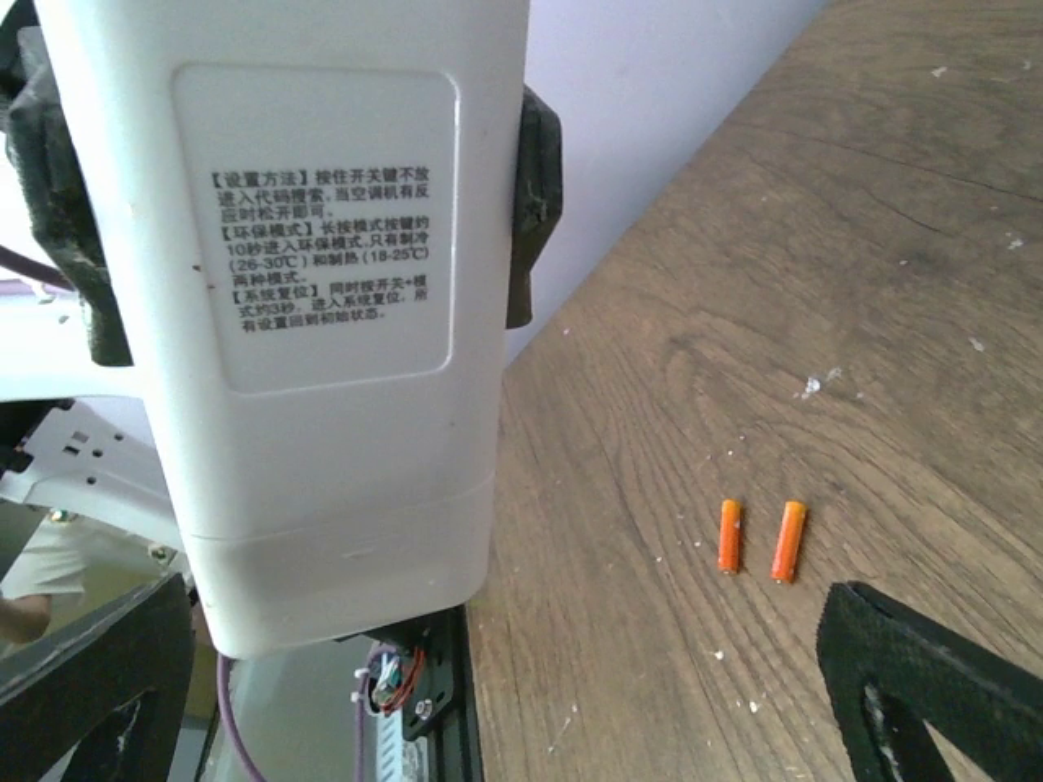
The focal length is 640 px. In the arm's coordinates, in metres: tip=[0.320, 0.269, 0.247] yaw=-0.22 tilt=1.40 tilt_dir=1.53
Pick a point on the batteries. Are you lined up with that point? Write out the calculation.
Batteries: at (730, 536)
Going straight down, the gripper lands: below the picture
Offset right in the picture ≈ -0.071 m
Offset up in the picture ≈ 0.176 m
Picture right, in the arm's axes = (cos(yaw), sin(yaw)) = (cos(-0.22), sin(-0.22)) = (0.976, -0.218)
Picture up, in the arm's axes = (-sin(yaw), cos(yaw)) = (0.218, 0.976)
Move = offset right * picture right + offset up * picture up = -0.071 * (0.976, -0.218) + 0.176 * (0.218, 0.976) = (-0.031, 0.187) m
Target = tip + move = (0.320, 0.269) + (-0.031, 0.187) = (0.289, 0.456) m
Distance to move = sqrt((-0.031)^2 + 0.187^2) = 0.190 m
Lined up (within 0.02 m)? 0.190 >= 0.02, so no
